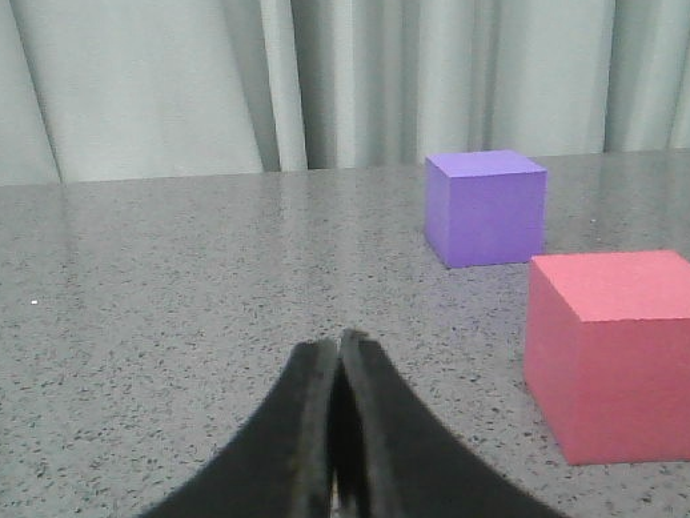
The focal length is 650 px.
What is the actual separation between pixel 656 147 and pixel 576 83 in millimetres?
116

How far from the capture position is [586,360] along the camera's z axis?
0.748 ft

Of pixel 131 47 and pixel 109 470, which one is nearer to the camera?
pixel 109 470

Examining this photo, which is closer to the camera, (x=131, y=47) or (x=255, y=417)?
(x=255, y=417)

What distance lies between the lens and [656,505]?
0.225m

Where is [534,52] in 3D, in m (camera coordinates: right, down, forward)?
(0.188, -0.205, 0.647)

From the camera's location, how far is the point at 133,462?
0.827 ft

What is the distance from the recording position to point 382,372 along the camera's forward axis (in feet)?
0.346

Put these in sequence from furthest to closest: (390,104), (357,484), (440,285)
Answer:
(390,104), (440,285), (357,484)

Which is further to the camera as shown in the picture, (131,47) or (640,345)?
(131,47)

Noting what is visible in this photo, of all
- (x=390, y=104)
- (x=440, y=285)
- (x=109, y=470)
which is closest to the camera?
(x=109, y=470)

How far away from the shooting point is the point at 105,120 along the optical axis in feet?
2.055

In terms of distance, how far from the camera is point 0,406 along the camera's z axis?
0.290m

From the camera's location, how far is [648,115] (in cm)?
67.0

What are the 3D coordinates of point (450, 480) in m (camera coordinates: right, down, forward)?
(0.012, 0.024, 0.073)

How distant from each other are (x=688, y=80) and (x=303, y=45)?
1.280ft

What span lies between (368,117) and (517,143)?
0.161 meters

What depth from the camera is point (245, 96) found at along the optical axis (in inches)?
25.18

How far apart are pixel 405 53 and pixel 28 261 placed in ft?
1.319

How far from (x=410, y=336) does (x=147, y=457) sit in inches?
5.53

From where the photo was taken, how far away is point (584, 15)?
0.626m

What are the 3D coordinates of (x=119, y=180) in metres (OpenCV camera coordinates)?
(-0.224, -0.078, 0.645)

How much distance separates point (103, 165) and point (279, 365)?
0.415 metres
